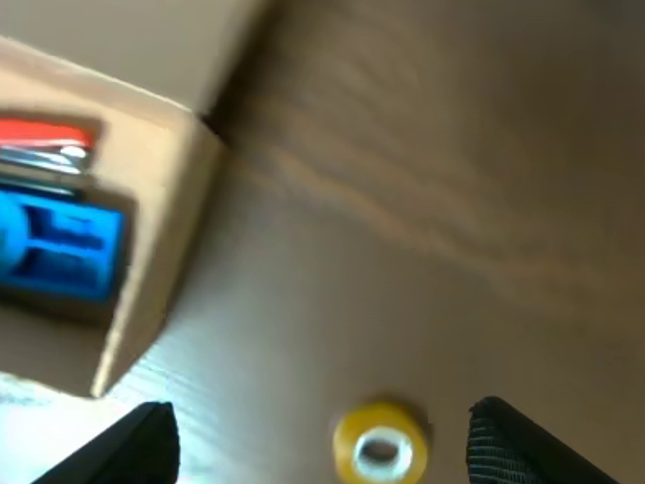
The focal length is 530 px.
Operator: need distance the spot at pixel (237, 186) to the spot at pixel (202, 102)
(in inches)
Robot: About 4.0 in
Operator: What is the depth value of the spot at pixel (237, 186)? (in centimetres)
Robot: About 33.0 cm
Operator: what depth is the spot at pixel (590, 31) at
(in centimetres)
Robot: About 33.8 cm
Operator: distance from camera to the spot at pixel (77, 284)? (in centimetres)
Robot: About 30.9 cm
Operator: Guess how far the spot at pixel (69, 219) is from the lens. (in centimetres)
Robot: About 30.8 cm
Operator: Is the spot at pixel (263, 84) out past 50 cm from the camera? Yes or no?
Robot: No
